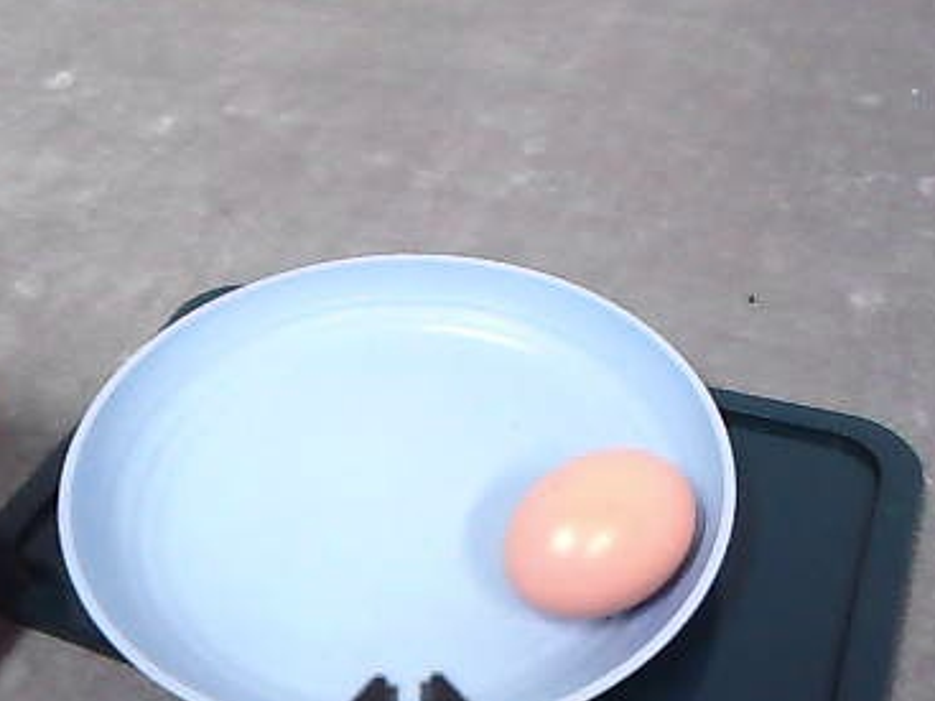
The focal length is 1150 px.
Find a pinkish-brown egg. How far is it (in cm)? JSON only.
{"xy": [605, 526], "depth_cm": 30.1}
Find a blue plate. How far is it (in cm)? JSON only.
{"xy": [294, 480], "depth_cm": 36.8}
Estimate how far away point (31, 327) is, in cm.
44.9
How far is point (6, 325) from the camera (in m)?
0.452
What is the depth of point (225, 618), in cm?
33.0
